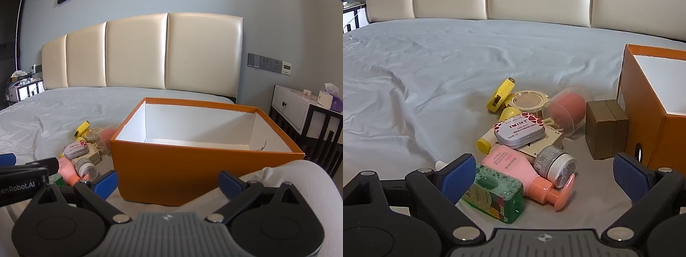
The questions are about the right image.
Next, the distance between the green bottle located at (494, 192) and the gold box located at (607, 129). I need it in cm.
approx. 14.8 centimeters

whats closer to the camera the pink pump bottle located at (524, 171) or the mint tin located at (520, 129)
the pink pump bottle

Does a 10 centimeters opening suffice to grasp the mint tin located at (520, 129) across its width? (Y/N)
Y

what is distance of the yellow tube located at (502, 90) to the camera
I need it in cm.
approx. 40.6 centimeters

